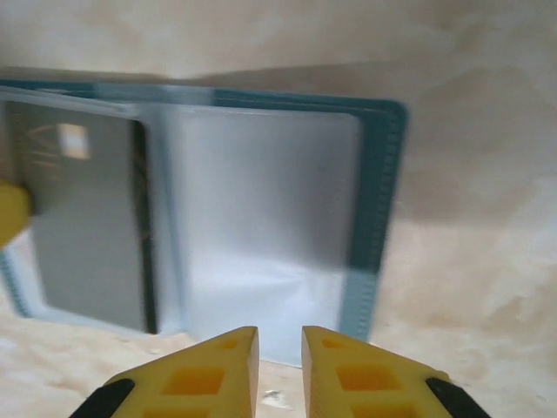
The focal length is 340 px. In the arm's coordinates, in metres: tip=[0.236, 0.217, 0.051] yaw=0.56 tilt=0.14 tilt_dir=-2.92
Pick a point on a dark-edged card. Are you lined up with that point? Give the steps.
Dark-edged card: at (83, 218)
Going straight down, the gripper lands at: (294, 259)
Error right in the image: about -0.077 m
Error up in the image: about 0.018 m
Image right, in the arm's axes = (cos(yaw), sin(yaw)) = (cos(0.56), sin(0.56)) = (0.847, 0.531)
Image up, in the arm's axes = (-sin(yaw), cos(yaw)) = (-0.531, 0.847)
Move = error right * image right + error up * image up = -0.077 * (0.847, 0.531) + 0.018 * (-0.531, 0.847) = (-0.075, -0.026) m
Goal = tip + move = (0.236, 0.217) + (-0.075, -0.026) = (0.161, 0.191) m
Length of the move = sqrt((-0.075)^2 + (-0.026)^2) = 0.079 m
Lined up (within 0.02 m)? 0.079 >= 0.02, so no
